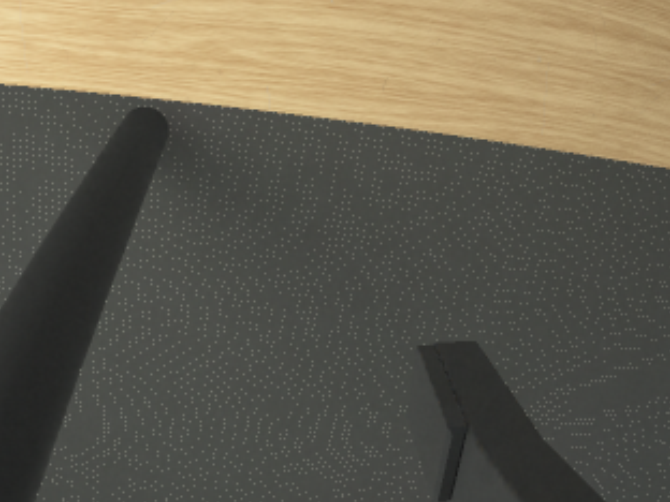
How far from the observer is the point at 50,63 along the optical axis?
273 millimetres

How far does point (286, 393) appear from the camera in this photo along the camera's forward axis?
4.962 feet

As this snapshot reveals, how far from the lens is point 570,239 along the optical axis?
4.708 feet

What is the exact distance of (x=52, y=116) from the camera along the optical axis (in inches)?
46.99

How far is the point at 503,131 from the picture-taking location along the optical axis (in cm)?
31.2

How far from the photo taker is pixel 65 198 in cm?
126.4

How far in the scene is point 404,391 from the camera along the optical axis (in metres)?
1.548

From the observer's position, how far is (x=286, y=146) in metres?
1.276
